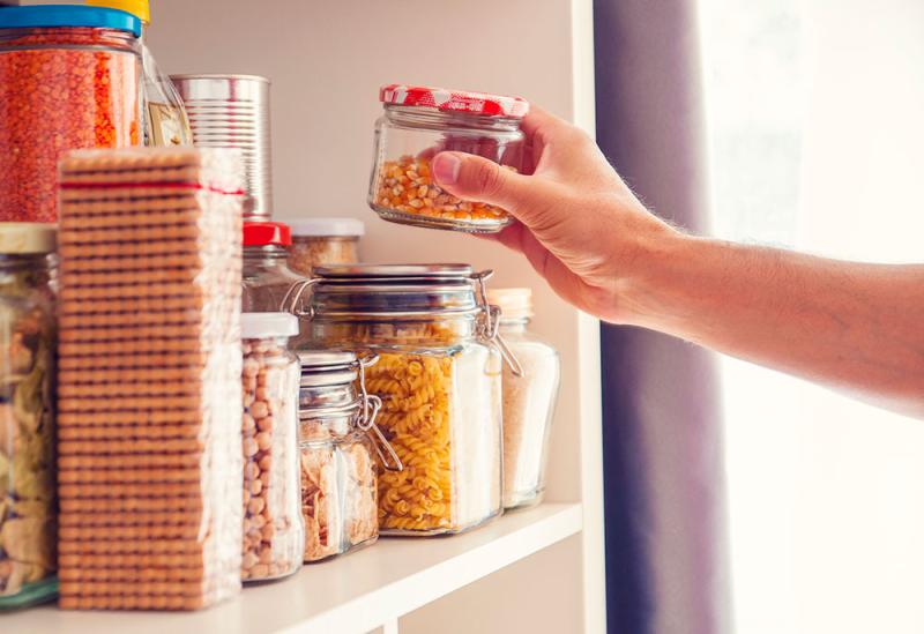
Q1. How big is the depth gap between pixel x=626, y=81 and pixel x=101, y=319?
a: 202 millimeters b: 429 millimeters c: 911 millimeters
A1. b: 429 millimeters

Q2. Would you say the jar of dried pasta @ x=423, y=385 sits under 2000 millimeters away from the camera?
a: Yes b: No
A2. a: Yes

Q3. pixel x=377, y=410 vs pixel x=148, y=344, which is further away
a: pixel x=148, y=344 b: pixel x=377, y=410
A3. b: pixel x=377, y=410

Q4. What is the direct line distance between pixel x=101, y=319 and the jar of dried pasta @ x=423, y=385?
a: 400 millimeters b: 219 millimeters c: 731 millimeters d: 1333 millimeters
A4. b: 219 millimeters

